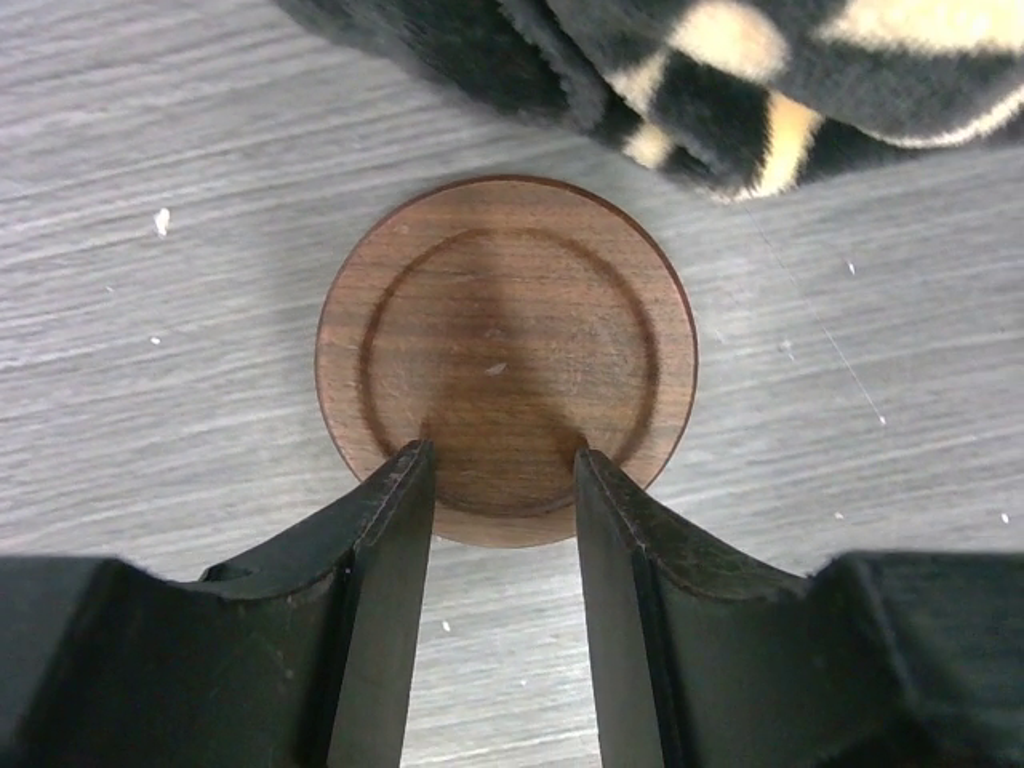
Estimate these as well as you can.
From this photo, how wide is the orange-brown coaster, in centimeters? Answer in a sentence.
Measured across, the orange-brown coaster comes to 8.8 cm.
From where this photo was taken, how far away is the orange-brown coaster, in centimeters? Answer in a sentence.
Looking through the camera, the orange-brown coaster is about 14.3 cm away.
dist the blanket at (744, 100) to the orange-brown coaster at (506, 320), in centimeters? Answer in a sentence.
The blanket at (744, 100) and the orange-brown coaster at (506, 320) are 6.5 cm apart.
